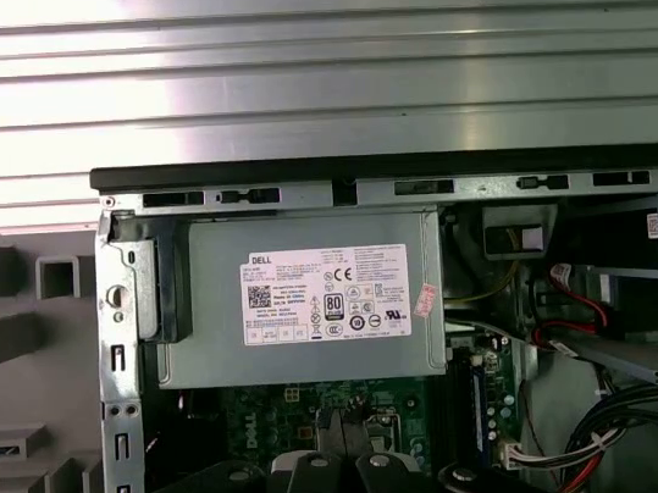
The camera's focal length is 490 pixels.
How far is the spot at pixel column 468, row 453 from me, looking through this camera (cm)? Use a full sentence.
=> The spot at pixel column 468, row 453 is at a depth of 35.9cm.
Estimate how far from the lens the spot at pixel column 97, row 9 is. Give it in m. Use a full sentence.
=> The depth of the spot at pixel column 97, row 9 is 0.375m.
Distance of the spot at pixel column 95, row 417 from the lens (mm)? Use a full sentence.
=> The depth of the spot at pixel column 95, row 417 is 365mm.
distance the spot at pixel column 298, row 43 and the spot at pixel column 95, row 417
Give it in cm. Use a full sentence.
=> The spot at pixel column 298, row 43 and the spot at pixel column 95, row 417 sit about 33.4cm from each other.
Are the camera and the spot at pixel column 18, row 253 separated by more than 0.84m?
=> no
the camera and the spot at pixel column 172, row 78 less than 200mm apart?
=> no
